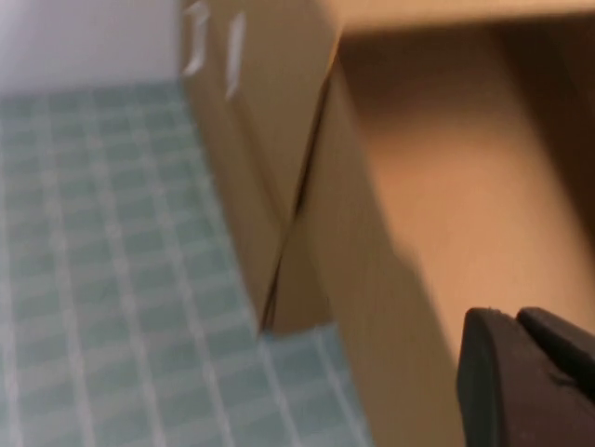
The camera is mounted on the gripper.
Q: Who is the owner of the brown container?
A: The photo cannot show that.
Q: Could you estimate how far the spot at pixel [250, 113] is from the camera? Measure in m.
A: Maybe 0.407 m.
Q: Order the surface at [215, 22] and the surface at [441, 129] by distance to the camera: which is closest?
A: Closer: the surface at [441, 129]
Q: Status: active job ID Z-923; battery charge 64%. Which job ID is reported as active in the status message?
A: The active job ID is Z-923.
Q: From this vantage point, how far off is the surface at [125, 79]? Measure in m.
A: 0.644 m or so.
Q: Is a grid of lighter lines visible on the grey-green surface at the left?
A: Yes, it is.
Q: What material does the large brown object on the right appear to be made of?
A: Cardboard
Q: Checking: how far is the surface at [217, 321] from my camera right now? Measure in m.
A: Approximately 0.482 m.
